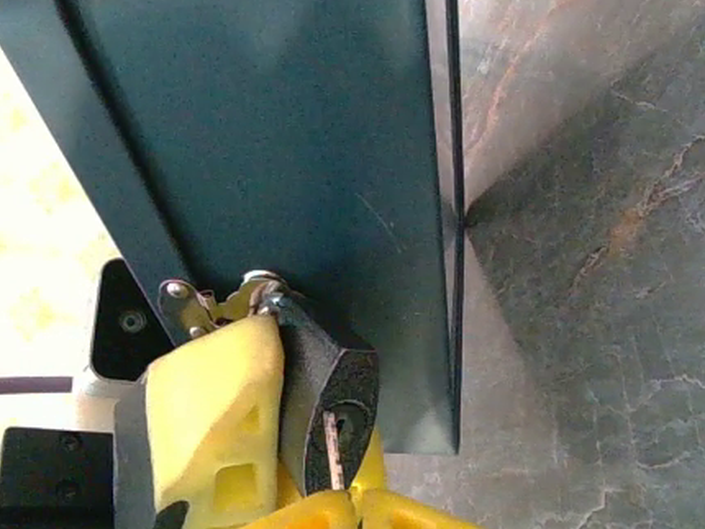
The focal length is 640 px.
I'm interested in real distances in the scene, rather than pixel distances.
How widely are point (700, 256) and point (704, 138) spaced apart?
29 mm

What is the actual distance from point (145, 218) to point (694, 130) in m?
0.132

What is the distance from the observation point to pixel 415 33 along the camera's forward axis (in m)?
0.097

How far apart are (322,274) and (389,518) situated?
6.8 centimetres

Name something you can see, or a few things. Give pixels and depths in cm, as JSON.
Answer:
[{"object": "tin", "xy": [245, 140], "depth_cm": 11.8}, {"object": "key", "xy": [332, 449], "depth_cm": 11.6}, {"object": "padlock", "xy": [325, 379], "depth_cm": 11.4}]

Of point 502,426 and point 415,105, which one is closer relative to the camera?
point 415,105

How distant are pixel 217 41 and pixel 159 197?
0.039 meters

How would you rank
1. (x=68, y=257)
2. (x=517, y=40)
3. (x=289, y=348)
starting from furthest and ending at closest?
(x=68, y=257) → (x=517, y=40) → (x=289, y=348)

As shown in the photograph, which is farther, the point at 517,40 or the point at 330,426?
the point at 517,40

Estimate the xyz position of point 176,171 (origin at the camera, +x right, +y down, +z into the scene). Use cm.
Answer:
(-3.4, -1.8, 12.5)

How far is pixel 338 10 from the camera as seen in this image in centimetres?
9.6

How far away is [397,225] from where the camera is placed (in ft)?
0.413

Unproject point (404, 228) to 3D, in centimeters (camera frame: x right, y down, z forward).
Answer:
(1.0, -0.7, 12.6)

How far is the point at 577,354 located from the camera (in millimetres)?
192

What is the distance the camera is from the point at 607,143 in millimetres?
192

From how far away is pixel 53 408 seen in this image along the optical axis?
0.696 metres

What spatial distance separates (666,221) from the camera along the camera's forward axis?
0.163 metres

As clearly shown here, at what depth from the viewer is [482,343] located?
0.835ft
